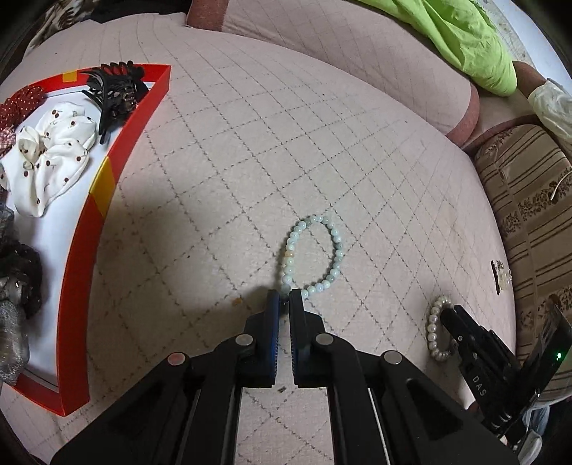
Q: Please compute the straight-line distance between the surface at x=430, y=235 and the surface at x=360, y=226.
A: 4 in
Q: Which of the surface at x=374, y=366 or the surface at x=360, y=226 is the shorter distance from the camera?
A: the surface at x=374, y=366
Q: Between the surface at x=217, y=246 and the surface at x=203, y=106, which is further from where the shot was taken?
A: the surface at x=203, y=106
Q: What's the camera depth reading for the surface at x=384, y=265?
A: 7 in
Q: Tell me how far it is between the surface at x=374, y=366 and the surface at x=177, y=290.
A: 4 in
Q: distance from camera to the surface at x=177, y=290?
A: 4 in
